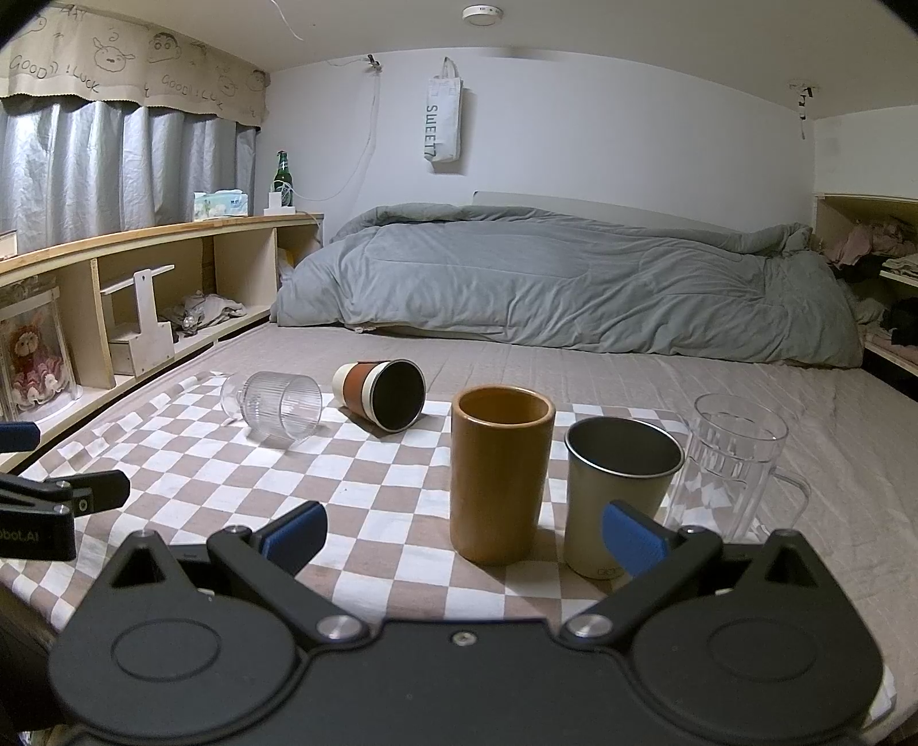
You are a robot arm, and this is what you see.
Of the wooden cup @ (502, 426) and the grey duvet @ (521, 275), the more remote from the camera is the grey duvet.
The estimated length of the wooden cup @ (502, 426) is 13.4 cm.
The estimated width of the wooden cup @ (502, 426) is 6.4 cm.
The checkered cloth @ (199, 470) sits 38.4 cm from the camera.
From the grey duvet @ (521, 275) to the wooden cup @ (502, 426) it is 93.6 cm.
